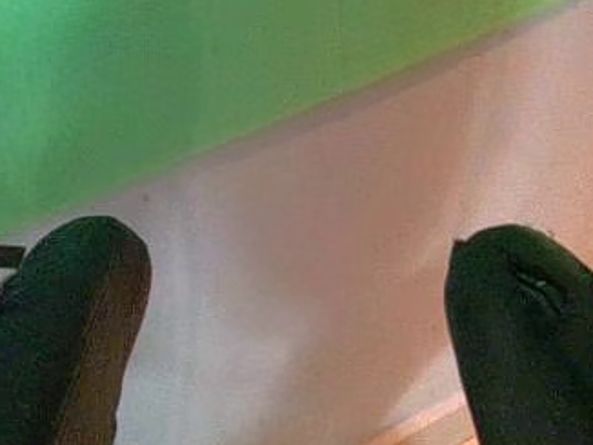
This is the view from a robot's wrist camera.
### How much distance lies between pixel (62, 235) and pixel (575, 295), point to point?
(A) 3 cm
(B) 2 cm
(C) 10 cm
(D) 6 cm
(D)

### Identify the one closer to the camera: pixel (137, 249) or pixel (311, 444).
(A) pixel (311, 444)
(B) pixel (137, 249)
(B)

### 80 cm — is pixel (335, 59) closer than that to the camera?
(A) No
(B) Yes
(B)

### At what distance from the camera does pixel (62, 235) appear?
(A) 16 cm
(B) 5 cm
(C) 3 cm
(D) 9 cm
(D)

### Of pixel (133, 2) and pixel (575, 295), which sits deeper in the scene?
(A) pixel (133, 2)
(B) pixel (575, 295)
(A)

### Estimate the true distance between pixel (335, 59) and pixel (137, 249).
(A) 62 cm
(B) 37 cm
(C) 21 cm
(B)

